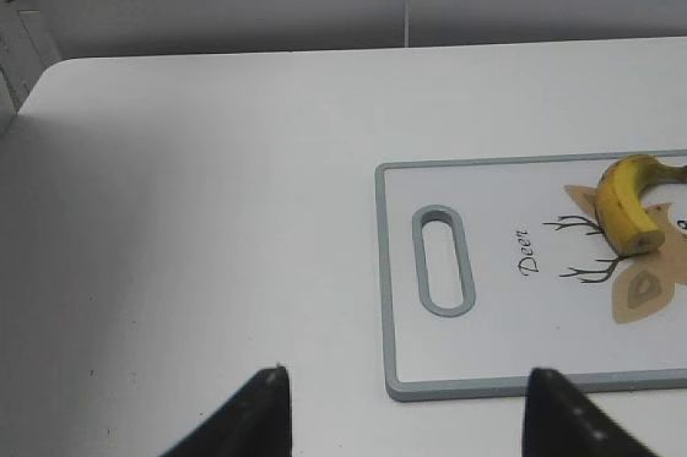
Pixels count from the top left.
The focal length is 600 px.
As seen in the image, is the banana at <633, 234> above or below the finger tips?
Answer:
above
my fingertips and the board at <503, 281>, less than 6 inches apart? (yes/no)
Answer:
no
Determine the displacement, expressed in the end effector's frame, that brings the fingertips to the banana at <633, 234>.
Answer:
right 6.6 inches, down 2.7 inches and forward 12.4 inches
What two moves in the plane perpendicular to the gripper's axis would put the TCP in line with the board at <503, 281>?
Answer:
right 3.0 inches and down 4.0 inches
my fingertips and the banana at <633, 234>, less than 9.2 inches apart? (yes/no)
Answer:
no
